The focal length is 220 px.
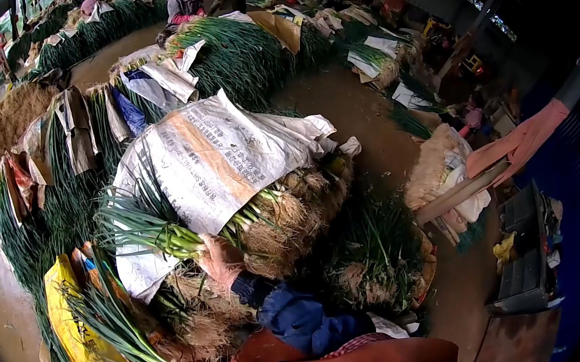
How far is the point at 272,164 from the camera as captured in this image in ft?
2.188

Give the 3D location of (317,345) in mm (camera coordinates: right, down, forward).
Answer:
(44, 247, 263)

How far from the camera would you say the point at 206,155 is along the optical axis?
649 mm

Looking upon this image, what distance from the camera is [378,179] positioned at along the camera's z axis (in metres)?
1.787

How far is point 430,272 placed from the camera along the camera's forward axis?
1452 millimetres

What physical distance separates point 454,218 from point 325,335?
179.8cm

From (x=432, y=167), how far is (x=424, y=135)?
991 mm

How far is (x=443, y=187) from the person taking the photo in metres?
1.430

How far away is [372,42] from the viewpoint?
252.8cm

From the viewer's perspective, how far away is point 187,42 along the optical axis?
1366mm

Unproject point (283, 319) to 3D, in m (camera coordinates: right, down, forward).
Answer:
(-0.009, 0.237, 0.326)

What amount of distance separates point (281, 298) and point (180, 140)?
606 mm

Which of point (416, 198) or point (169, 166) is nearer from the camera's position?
point (169, 166)

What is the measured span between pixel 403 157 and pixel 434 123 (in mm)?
971

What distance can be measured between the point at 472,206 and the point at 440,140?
0.825m

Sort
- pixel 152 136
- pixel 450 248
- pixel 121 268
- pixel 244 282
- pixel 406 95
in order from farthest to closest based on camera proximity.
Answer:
pixel 406 95 > pixel 450 248 > pixel 152 136 > pixel 121 268 > pixel 244 282

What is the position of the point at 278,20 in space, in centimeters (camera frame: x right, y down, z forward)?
(-10.6, -169.1, 187.9)

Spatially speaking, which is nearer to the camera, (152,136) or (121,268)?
(121,268)

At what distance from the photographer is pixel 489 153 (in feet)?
3.168

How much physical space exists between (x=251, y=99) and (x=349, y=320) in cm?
170.0

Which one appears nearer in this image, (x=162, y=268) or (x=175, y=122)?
(x=162, y=268)

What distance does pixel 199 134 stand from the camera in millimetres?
704

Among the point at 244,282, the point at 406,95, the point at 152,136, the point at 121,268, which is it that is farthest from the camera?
the point at 406,95
